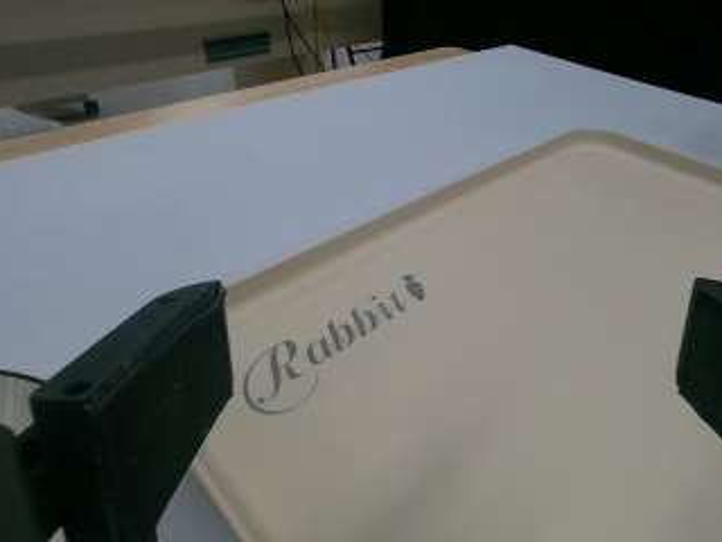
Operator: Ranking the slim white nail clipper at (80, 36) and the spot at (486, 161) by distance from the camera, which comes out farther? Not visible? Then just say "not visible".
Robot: not visible
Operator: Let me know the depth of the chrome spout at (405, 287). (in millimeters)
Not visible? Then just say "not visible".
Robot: not visible
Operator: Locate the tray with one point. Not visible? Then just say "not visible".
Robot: (551, 373)
